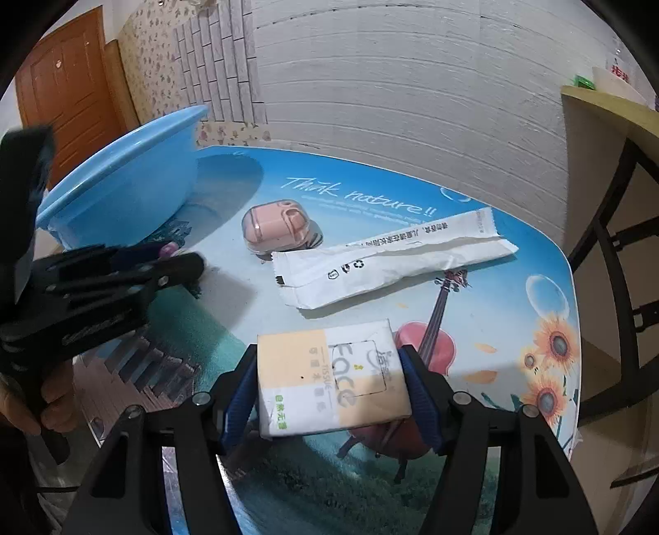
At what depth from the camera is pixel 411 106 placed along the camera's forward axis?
1.644ft

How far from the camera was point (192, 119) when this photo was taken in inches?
6.27

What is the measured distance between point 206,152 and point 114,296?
381 millimetres

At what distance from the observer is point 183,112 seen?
237 mm

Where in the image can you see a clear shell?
(277, 226)

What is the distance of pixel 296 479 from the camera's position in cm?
8.7

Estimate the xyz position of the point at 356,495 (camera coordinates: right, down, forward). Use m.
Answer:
(0.011, 0.094, 0.081)

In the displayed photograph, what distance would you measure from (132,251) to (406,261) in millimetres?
192

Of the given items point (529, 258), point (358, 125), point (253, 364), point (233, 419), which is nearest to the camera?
point (233, 419)

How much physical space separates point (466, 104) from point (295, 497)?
0.70m

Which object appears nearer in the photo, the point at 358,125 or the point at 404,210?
the point at 404,210

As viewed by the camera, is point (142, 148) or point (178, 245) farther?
point (178, 245)

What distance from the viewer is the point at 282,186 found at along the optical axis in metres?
0.24

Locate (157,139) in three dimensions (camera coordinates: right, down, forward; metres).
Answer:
(-0.130, -0.107, 0.132)

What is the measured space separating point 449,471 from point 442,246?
0.15 metres

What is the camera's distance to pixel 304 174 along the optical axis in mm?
260

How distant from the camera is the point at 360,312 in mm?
145

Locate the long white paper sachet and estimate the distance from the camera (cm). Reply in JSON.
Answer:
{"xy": [391, 264], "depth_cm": 14.6}

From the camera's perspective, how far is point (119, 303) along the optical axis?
0.259 ft
